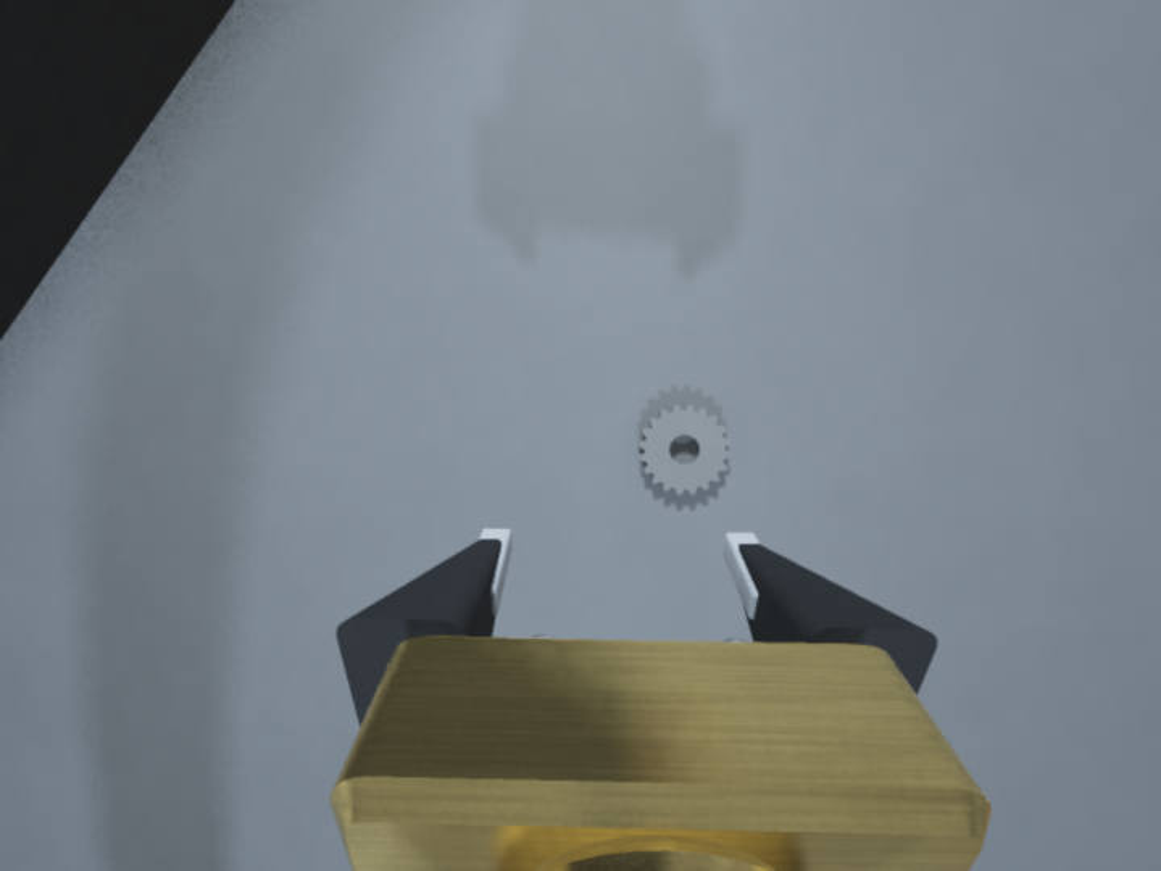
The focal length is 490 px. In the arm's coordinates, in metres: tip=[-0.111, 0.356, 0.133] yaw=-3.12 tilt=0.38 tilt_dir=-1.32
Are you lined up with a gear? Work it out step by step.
Gear: pixel (705, 449)
Where the gripper would land: (622, 488)
Offset right in the picture ≈ 0.038 m
Offset up in the picture ≈ 0.021 m
Picture right, in the arm's axes = (cos(yaw), sin(yaw)) = (cos(-3.12), sin(-3.12)) = (-1.000, -0.022)
Picture up, in the arm's axes = (-sin(yaw), cos(yaw)) = (0.022, -1.000)
Move = offset right × picture right + offset up × picture up = 0.038 × (-1.000, -0.022) + 0.021 × (0.022, -1.000) = (-0.038, -0.022) m
Target = tip + move = (-0.111, 0.356) + (-0.038, -0.022) = (-0.149, 0.334) m
Distance to move = √((-0.038)² + (-0.022)²) = 0.044 m
Lined up (within 0.02 m)? 0.044 ≥ 0.02, so no
